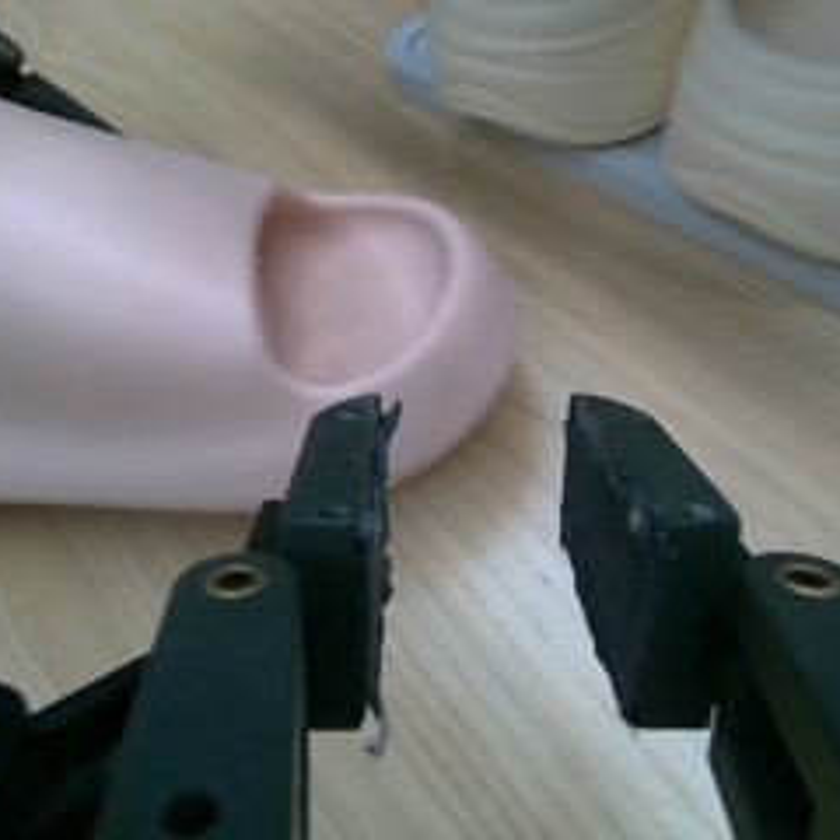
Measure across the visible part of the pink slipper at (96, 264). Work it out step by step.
Physical span: about 9.0 cm
Edges: (96, 134), (96, 502)
Span in pixels = 502 - 134 = 368 px
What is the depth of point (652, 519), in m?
0.07
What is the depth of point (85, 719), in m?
0.06
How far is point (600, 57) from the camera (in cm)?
20.9
